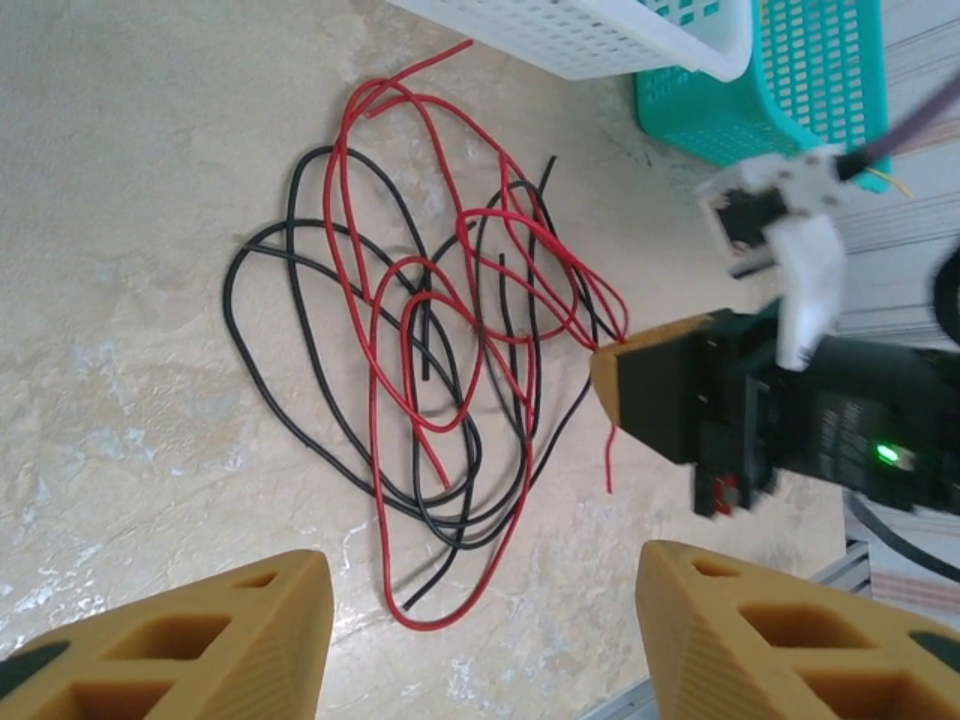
What's the left-right separation from the fingertips to the white basket seen at <575, 38> in cm? 5.0 cm to the right
What's the range from the camera to the white basket seen at <575, 38> in cm? Approximately 30.5 cm
